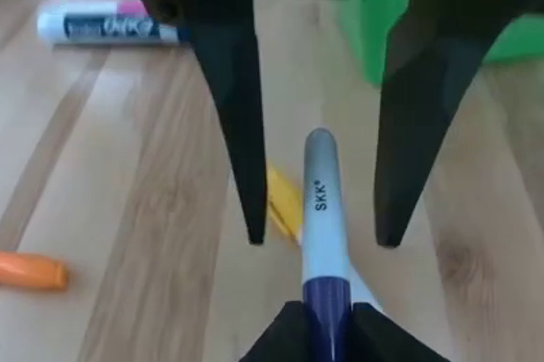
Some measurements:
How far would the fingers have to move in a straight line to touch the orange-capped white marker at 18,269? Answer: 13 cm, roughly.
